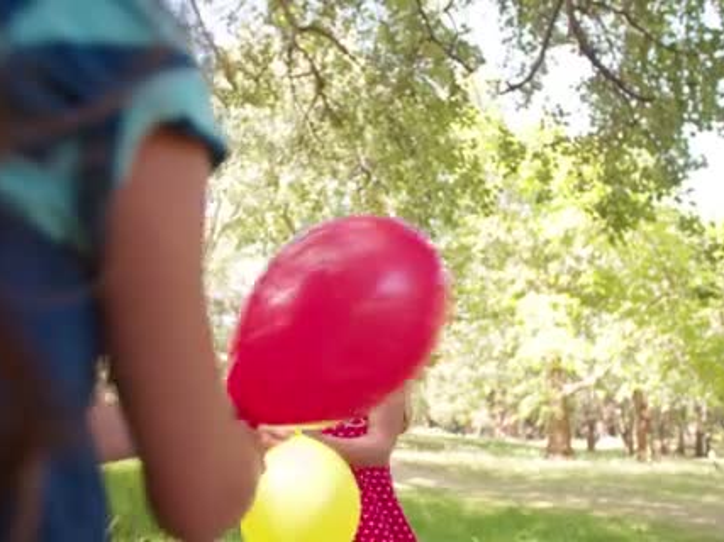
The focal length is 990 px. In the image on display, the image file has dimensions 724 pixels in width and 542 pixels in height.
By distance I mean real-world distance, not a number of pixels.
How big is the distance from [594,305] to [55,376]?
16907mm

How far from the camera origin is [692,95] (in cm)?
722

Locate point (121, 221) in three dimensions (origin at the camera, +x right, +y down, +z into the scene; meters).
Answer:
(-0.16, -0.03, 0.66)

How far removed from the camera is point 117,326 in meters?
0.69

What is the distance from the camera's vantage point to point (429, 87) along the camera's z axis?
26.6ft

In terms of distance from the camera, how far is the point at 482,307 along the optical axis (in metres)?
20.8

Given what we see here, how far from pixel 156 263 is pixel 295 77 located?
7895 mm

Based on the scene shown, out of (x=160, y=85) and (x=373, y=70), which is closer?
(x=160, y=85)

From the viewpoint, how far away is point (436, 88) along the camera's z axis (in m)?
8.12

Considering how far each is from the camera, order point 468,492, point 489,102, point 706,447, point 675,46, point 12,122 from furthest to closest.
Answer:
point 706,447, point 468,492, point 489,102, point 675,46, point 12,122

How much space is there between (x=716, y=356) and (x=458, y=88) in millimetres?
10431

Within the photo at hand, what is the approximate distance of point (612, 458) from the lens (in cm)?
2994

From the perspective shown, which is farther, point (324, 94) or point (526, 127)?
point (526, 127)

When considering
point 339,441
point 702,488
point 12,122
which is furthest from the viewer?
point 702,488

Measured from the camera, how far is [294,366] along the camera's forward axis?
4.88 feet

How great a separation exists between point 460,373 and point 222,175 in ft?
72.0

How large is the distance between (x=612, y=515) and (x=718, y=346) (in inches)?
193

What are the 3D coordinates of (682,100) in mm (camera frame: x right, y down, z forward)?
(2340, -1244, 7221)

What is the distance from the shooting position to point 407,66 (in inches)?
321

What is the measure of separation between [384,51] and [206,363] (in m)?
7.80

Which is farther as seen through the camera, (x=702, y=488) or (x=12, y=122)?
(x=702, y=488)

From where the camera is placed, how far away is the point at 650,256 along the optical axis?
17366 millimetres

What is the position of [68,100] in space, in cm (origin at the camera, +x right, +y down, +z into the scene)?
(-18, -11, 63)
